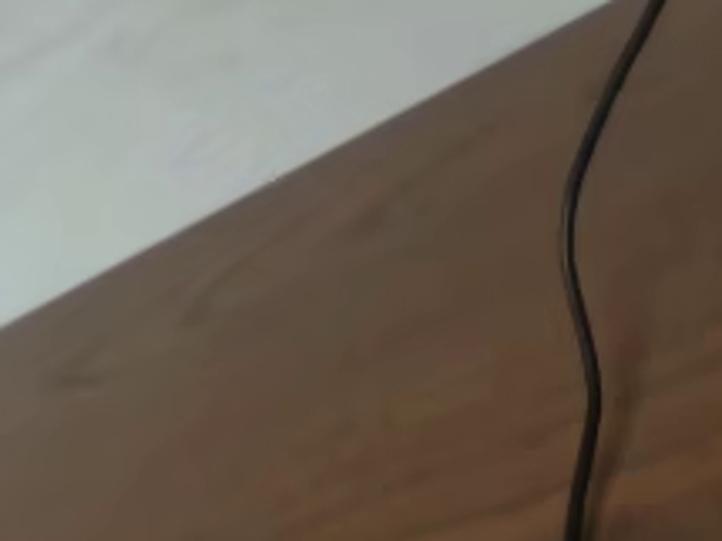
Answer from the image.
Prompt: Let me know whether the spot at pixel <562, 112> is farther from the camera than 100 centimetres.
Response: no

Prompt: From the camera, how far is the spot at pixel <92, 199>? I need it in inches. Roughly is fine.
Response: 26 inches

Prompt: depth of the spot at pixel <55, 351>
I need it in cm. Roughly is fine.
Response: 64 centimetres

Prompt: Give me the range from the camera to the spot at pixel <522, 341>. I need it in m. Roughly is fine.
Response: 0.40 metres

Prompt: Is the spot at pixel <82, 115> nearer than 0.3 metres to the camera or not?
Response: no

